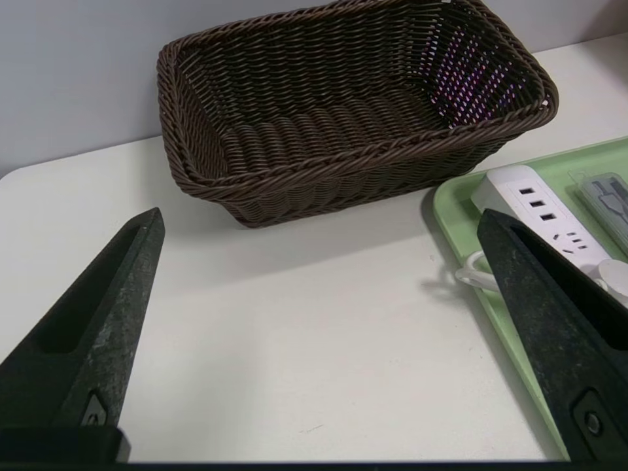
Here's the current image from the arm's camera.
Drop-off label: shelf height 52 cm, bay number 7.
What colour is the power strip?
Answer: The power strip is white.
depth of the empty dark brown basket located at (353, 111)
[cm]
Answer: Estimated at 45 centimeters.
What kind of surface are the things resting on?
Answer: A plain white tabletop
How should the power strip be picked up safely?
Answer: By its casing, not its cord
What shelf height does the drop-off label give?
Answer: The label gives a shelf height of 52 cm.
